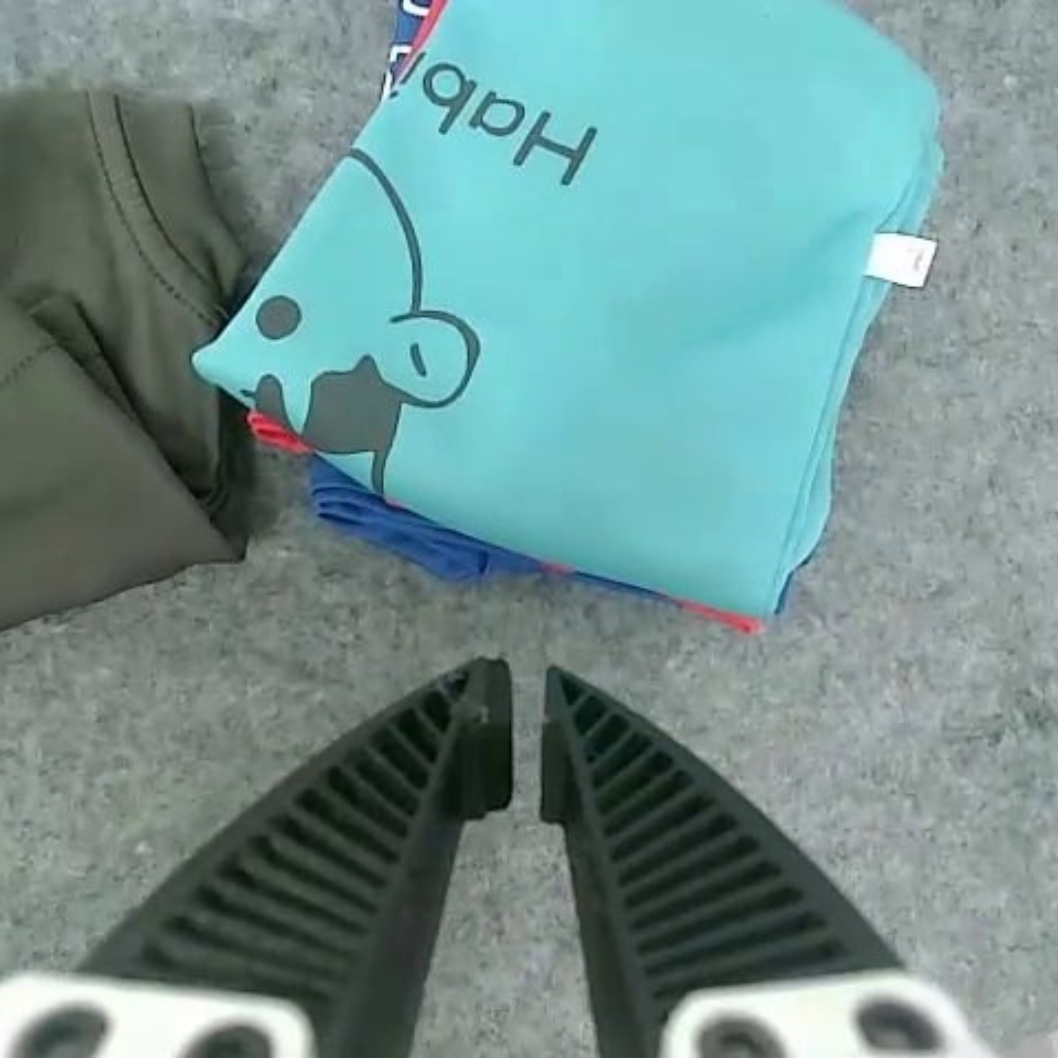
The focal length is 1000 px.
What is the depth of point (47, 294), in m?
0.268
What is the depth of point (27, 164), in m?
0.269
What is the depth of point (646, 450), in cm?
23.0
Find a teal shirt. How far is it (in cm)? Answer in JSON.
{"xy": [607, 287], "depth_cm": 23.9}
